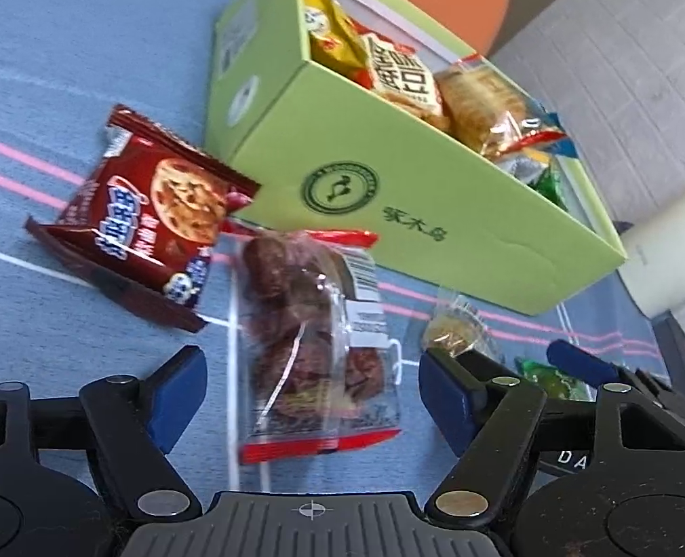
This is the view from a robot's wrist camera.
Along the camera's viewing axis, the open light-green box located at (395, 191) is 23.4 cm out.
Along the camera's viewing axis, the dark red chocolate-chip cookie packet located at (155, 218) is 17.3 cm out.
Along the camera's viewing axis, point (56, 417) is 8.4 cm out.
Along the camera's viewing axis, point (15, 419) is 7.4 cm out.
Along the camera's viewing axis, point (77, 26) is 22.2 cm out.
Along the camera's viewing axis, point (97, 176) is 16.8 cm out.
